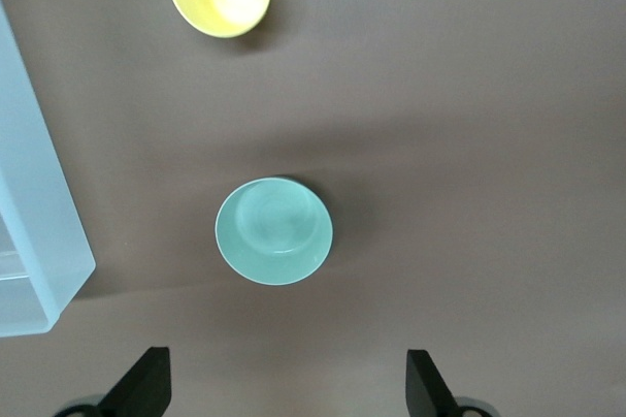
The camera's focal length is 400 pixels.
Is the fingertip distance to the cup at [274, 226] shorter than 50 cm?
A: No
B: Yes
B
